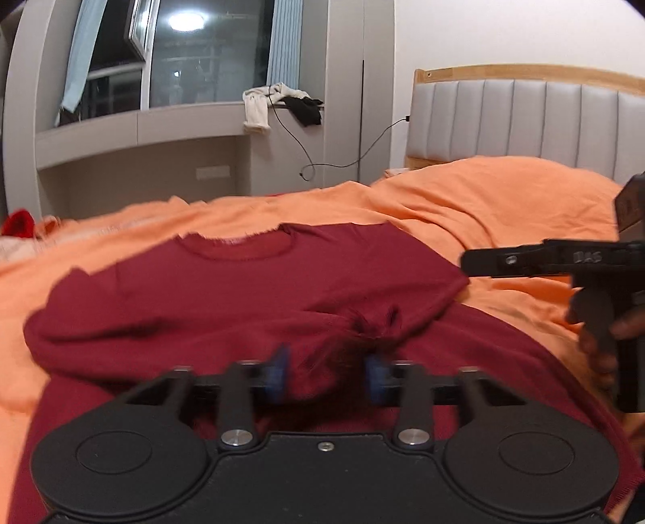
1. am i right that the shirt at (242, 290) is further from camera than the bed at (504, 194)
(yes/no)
No
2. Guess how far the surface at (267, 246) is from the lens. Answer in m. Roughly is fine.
Roughly 0.39 metres
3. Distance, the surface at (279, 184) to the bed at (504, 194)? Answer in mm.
Roughly 1472 millimetres
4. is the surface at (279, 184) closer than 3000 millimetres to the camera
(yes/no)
Yes
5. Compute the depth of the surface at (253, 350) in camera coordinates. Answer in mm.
Roughly 177 millimetres
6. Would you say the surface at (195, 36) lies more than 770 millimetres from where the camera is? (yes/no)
Yes
